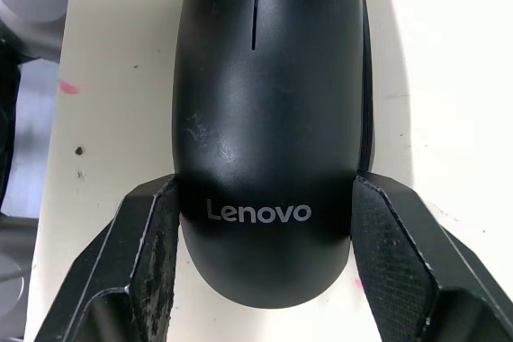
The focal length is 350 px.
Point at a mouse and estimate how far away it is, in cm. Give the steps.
Position in the image: (268, 76)
Edges: (172, 127), (363, 127)
Span in pixels = 363 - 172 = 191 px
True span ≈ 5.3 cm
Depth = focal length * true span / span in pixels = 350 * 5.3 / 191 = 9.7 cm
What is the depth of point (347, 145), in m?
0.092
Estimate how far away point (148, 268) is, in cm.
6.5
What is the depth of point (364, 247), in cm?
8.4
